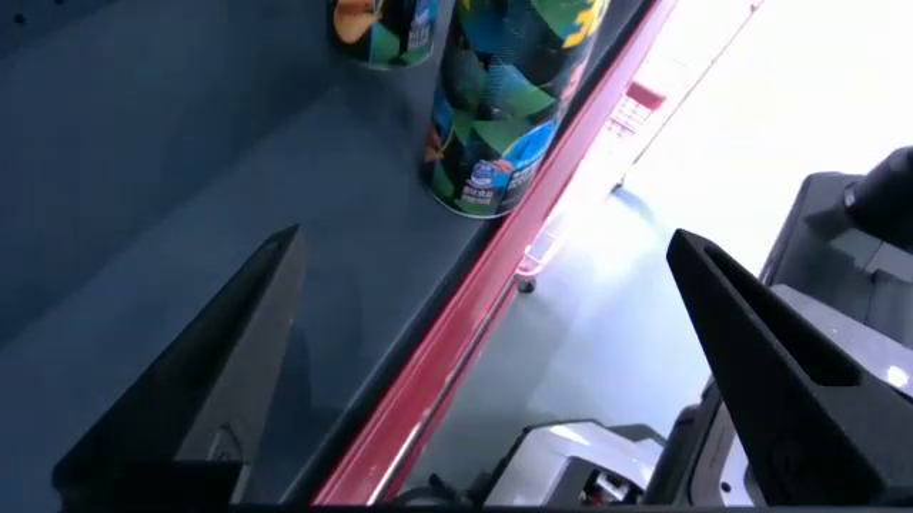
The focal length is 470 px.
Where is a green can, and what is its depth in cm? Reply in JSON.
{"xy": [518, 49], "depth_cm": 18.2}
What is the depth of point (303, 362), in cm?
21.6
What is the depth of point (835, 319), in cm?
41.0
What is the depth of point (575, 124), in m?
0.33
